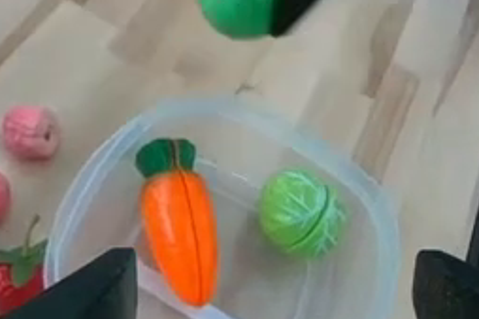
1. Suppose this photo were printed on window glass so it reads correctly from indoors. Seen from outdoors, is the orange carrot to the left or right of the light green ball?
Right.
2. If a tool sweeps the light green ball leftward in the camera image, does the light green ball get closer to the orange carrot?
Yes.
